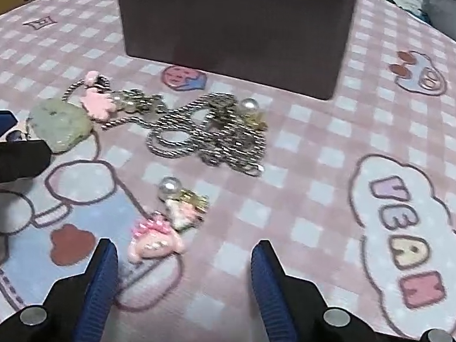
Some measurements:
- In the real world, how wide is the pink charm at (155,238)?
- 1.9 cm or so.
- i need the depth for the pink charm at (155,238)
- 14.0 cm.
